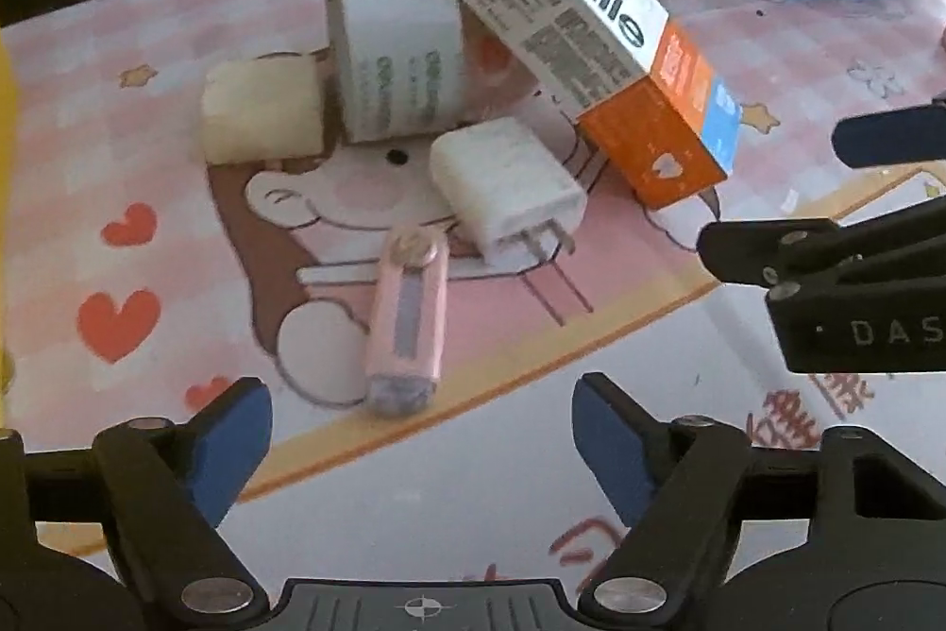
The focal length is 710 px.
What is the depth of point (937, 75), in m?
0.397
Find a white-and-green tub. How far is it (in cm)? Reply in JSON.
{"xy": [395, 45], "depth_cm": 26.1}
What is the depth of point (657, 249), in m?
0.278
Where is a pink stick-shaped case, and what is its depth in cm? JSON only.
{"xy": [408, 329], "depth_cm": 23.1}
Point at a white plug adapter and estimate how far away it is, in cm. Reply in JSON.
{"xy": [507, 189], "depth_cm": 26.2}
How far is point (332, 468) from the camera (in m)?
0.211
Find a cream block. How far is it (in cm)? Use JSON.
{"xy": [263, 108], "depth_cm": 29.2}
